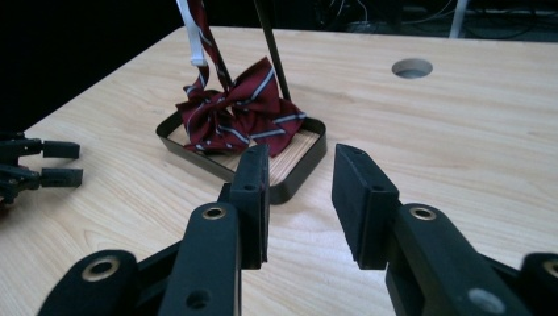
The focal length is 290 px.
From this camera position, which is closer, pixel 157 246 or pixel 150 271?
pixel 150 271

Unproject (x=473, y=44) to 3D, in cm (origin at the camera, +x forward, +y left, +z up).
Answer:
(38.4, -26.3, 15.4)

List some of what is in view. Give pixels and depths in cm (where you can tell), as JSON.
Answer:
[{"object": "white clip", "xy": [192, 32], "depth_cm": 26.6}, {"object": "dark red striped bow tie", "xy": [236, 117]}, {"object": "black-rimmed tray", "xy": [304, 163], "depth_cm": 27.1}]

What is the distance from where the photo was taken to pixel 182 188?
1.034 feet

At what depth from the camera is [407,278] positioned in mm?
68

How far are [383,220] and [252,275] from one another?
7.16 inches

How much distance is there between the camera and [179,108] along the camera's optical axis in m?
0.335

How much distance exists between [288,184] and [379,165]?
9.2 centimetres

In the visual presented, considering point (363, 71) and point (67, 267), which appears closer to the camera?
point (67, 267)

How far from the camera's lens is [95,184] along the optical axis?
0.354m

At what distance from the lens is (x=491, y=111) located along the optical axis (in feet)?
0.963

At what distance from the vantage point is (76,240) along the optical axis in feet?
0.978

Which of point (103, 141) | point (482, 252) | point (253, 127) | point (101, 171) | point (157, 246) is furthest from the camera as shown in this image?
point (103, 141)

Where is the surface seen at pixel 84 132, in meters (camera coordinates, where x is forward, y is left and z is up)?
(0.446, 0.304, 0.040)

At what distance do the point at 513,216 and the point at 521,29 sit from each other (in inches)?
73.28

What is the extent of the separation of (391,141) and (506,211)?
11.2cm

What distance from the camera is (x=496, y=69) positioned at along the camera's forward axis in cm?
33.8

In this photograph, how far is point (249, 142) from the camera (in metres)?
0.326
